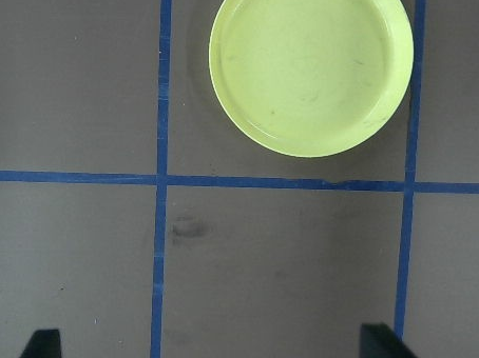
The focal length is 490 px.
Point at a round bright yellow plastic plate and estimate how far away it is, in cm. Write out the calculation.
Location: (311, 47)
Edges: (209, 53), (412, 53)
Span in the image = 412 - 209 = 203 px
True span ≈ 18.2 cm
Depth = focal length · true span / span in the image = 490 · 18.2 / 203 = 43.9 cm
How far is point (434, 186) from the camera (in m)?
0.47
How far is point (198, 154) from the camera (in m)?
0.46
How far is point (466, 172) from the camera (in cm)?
46.5
